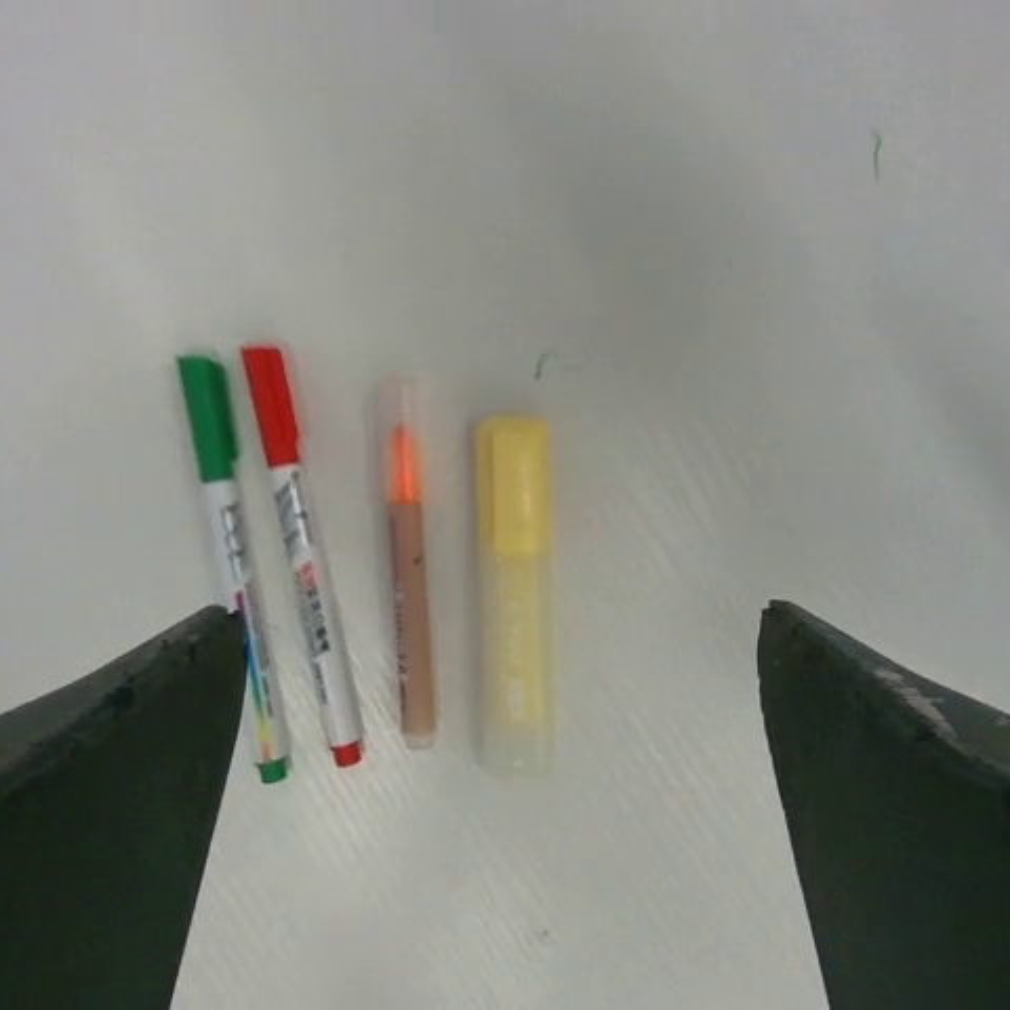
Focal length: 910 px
For someone standing opposite the camera and facing it, is the yellow pen at pixel (512, 644) to their right or left of the green cap at pixel (207, 415)?
Answer:
left
If y coordinates were measured upward from the bottom edge of the photo, which of the yellow pen at pixel (512, 644) or the red cap at pixel (270, 402) would have the larger y?
Answer:
the red cap
Suppose the image is a map with north at the bottom. Is the yellow pen at pixel (512, 644) north of the green cap at pixel (207, 415)?
Answer:
yes
If the green cap at pixel (207, 415) tows the yellow pen at pixel (512, 644) behind it, which way is the pair heading in the image, left or right?
Answer:
left
Which side of the yellow cap at pixel (512, 480), right or left in the camera view, faces away from the red cap at pixel (270, 402)?
Answer:
right
